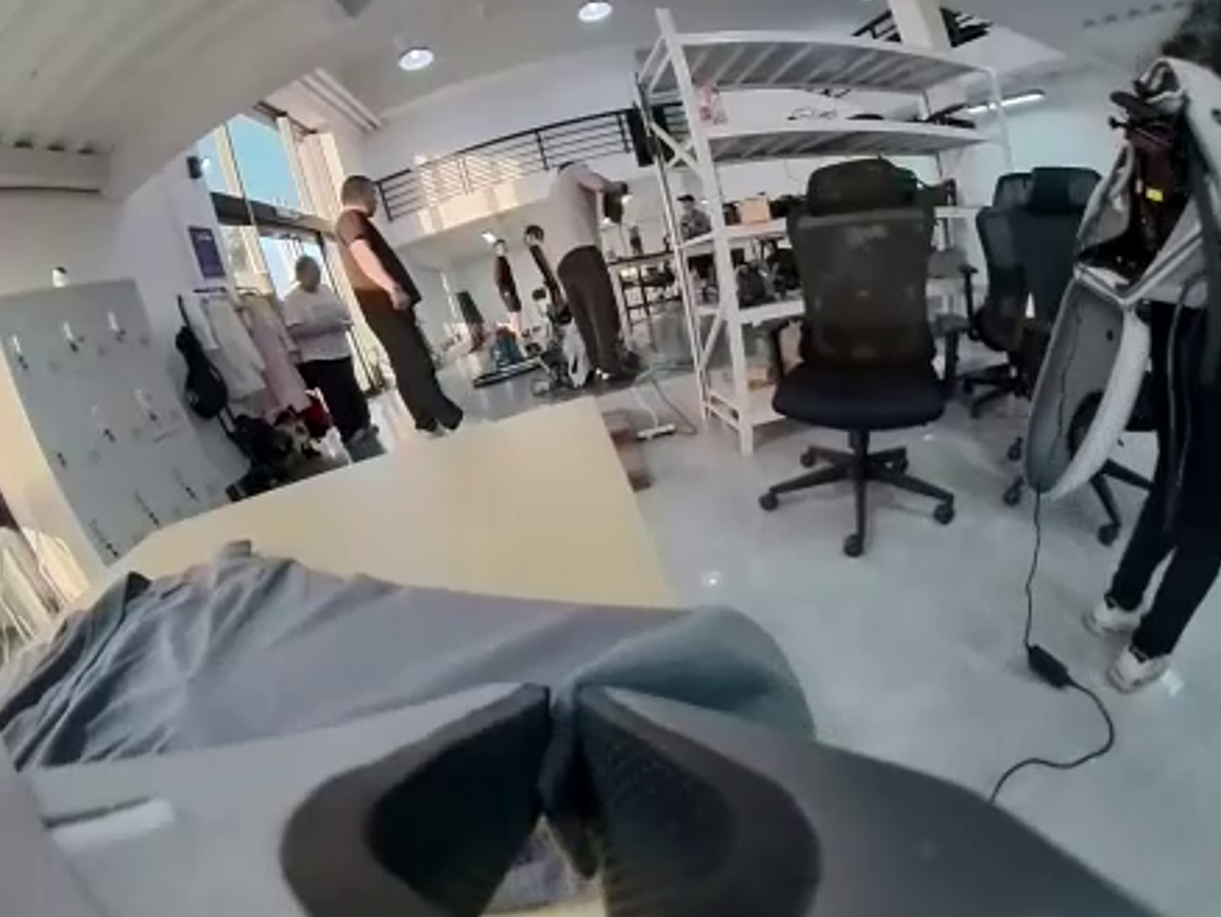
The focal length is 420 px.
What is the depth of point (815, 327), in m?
1.343
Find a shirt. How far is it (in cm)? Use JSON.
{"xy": [352, 227], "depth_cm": 186.0}
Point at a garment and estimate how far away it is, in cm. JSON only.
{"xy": [589, 285], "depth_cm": 229.3}
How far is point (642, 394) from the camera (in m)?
2.368
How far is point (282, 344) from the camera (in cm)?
286.2
